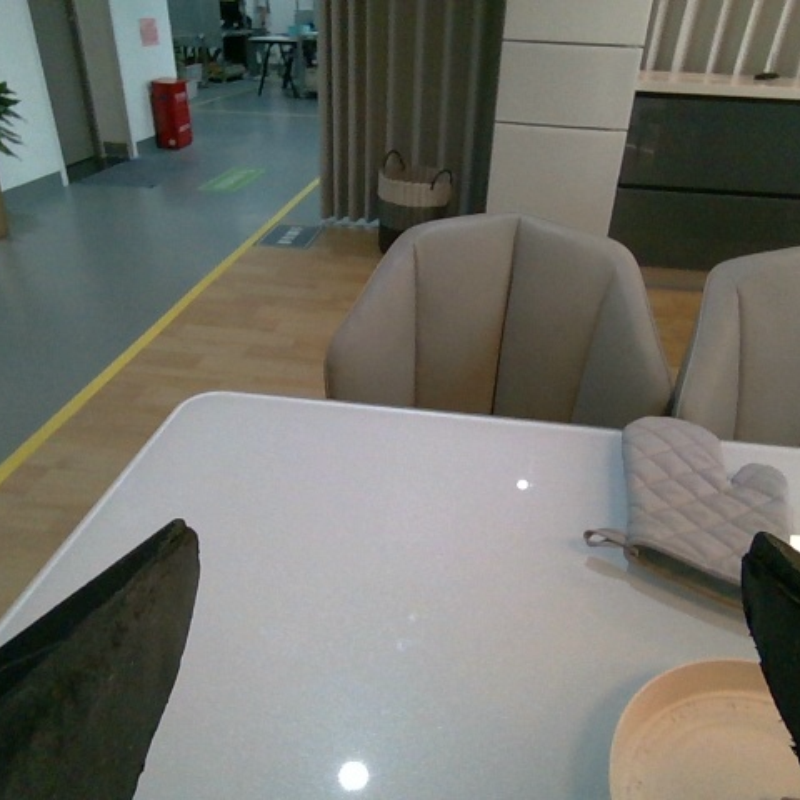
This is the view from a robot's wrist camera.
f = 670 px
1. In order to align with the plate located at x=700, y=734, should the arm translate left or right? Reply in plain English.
To center on the plate located at x=700, y=734, the arm must translate right.
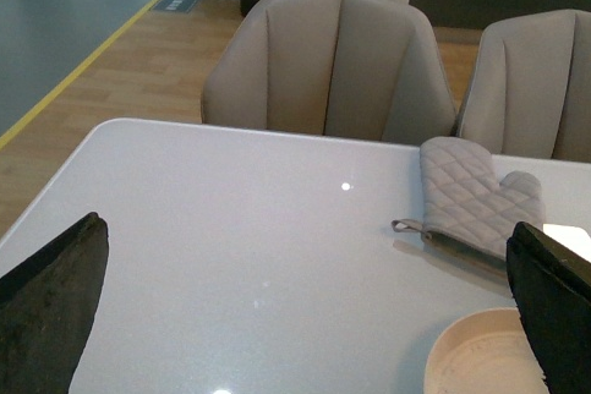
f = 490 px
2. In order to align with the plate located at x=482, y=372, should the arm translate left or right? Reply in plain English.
To center on the plate located at x=482, y=372, the arm must translate right.
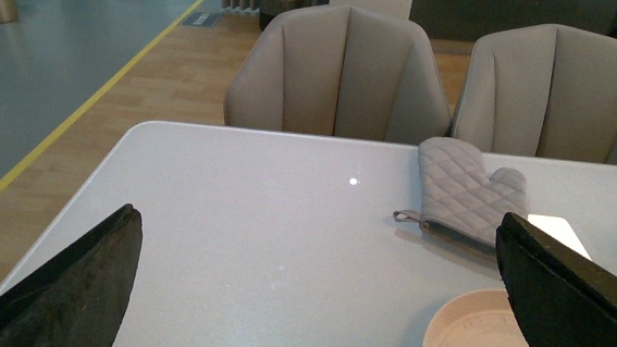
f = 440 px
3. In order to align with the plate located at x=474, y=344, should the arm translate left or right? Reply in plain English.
To center on the plate located at x=474, y=344, the arm must translate right.
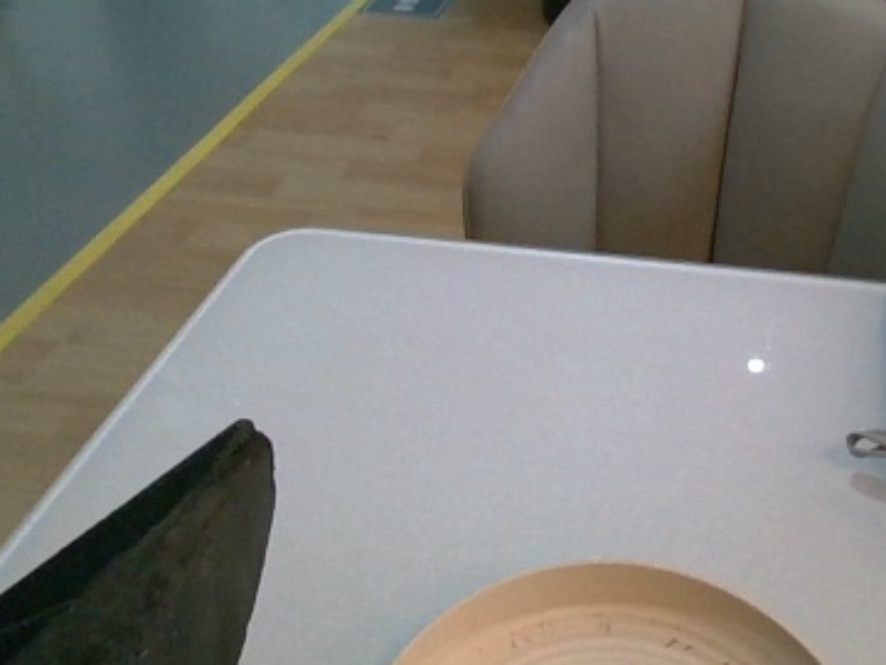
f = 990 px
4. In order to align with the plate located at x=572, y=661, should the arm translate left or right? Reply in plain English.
To center on the plate located at x=572, y=661, the arm must translate left.
